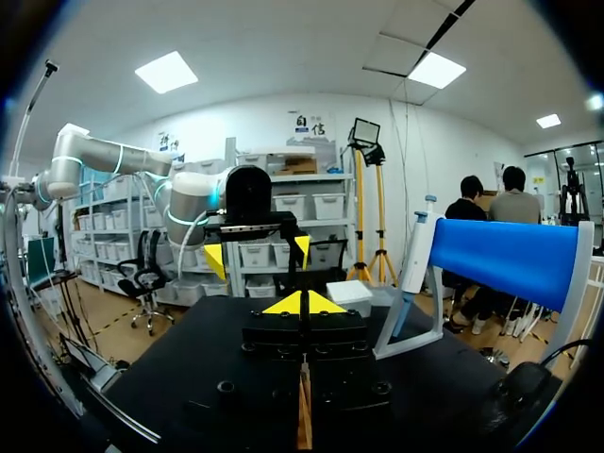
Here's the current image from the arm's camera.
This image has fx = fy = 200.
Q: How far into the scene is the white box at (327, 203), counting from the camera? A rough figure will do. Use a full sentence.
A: The distance between the lens and the white box at (327, 203) is 70 in.
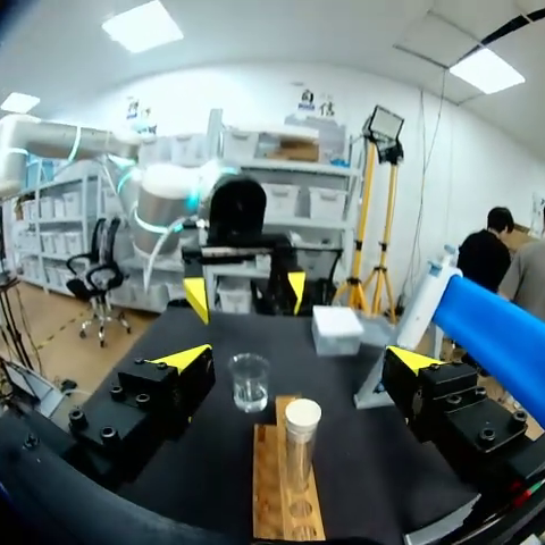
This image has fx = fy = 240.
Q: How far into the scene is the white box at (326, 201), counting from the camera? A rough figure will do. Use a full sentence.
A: The distance between the lens and the white box at (326, 201) is 68 in.
